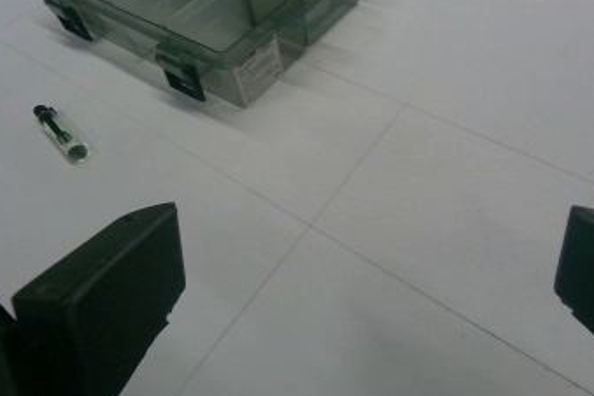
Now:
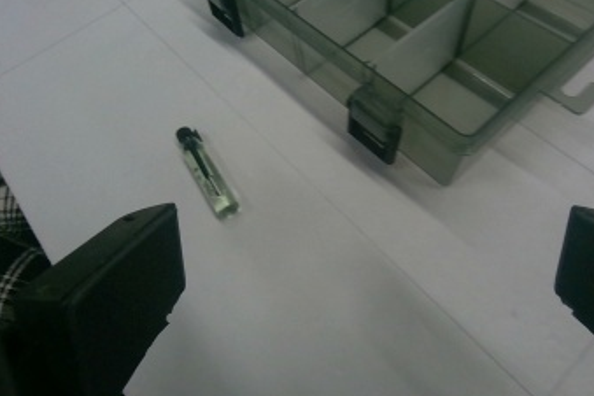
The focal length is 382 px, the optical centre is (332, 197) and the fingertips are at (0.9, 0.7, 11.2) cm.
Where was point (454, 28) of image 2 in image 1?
[238, 1]
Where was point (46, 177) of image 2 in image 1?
out of view
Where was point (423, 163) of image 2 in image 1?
[227, 96]
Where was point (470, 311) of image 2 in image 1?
[260, 180]
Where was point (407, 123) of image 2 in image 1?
[199, 63]
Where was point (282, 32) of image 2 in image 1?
[116, 28]
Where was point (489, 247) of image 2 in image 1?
[275, 139]
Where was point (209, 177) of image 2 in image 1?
[60, 133]
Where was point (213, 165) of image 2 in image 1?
[66, 127]
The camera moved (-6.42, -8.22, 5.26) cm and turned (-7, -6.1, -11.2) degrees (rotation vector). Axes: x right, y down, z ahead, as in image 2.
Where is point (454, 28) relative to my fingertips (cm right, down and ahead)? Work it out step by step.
Match in image 1: (238, 1)
Lens distortion: small
Without the rotation = (238, 1) rotated by (7, 6.1, 11.2) degrees = (321, -70)
Disparity in x = 321 - 454 = -133 px
Pixels from centre = 321 - 332 = -11 px
Depth = (focal length · move right - pixels from centre · move ahead) / disparity = (382 · (-6.42) - (-11) · 5.26) / (-133) = (-2452.44 - (-57.86)) / (-133) = -2394.58 / (-133) = 18.0 cm
Right of the camera = (x - centre x) · depth / focal length = (454 - 332) · 18.0 / 382 = 5.7 cm
Down from the camera = (y - centre y) · depth / focal length = (28 - 197) · 18.0 / 382 = -8.0 cm
From the fingertips = (right, down, depth) - fingertips = (5.7, -8.0, 18.0) - (0.9, 0.7, 11.2) = (4.8, -8.7, 6.8) cm
Would the fingertips close on that exact spot? no
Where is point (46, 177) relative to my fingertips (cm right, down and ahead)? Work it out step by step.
Match in image 1: out of view, so can't triangulate
Depth ≈ 18.7 cm
Right of the camera = (x - centre x) · depth / focal length = (46 - 332) · 18.7 / 382 = -14.0 cm
Down from the camera = (y - centre y) · depth / focal length = (177 - 197) · 18.7 / 382 = -1.0 cm
From the fingertips = (right, down, depth) - fingertips = (-14.0, -1.0, 18.7) - (0.9, 0.7, 11.2) = (-14.9, -1.7, 7.5) cm
Would the fingertips close on that exact spot? no
